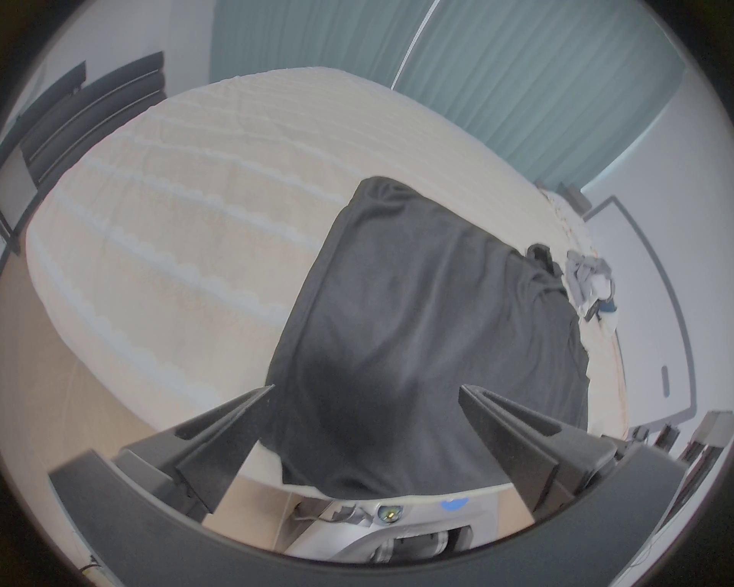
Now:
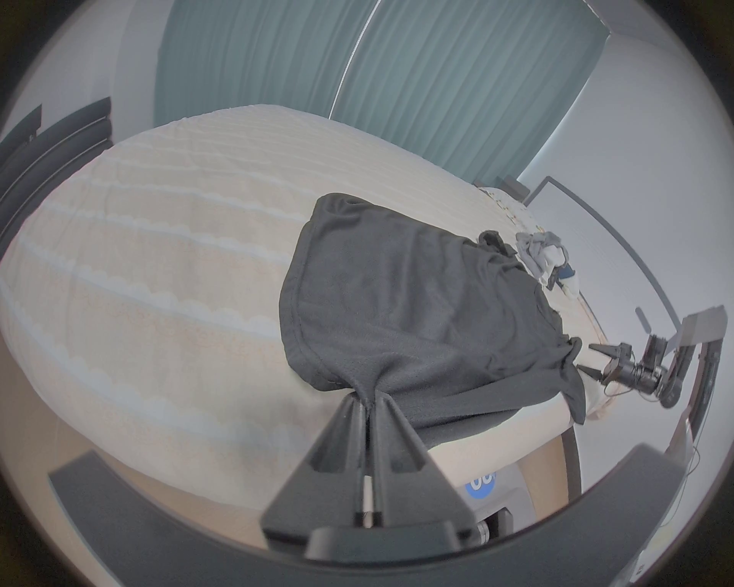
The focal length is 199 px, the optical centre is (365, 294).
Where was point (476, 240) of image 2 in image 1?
[524, 252]
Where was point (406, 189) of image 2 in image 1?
[461, 180]
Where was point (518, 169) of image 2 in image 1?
[584, 179]
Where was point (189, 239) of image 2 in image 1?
[221, 210]
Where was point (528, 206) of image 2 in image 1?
[586, 221]
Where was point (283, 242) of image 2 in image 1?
[316, 225]
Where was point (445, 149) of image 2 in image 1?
[511, 141]
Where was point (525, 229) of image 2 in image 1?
[579, 247]
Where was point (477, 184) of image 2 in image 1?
[538, 185]
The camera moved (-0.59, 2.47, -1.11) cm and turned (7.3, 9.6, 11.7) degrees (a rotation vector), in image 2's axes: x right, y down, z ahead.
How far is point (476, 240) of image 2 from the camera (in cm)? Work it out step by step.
Match in image 1: (524, 252)
Lens distortion: too large to triangulate
Depth by eye ≈ 45.5 cm
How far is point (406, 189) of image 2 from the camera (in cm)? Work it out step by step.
Match in image 1: (461, 180)
Lens distortion: too large to triangulate
Depth by eye ≈ 47.0 cm
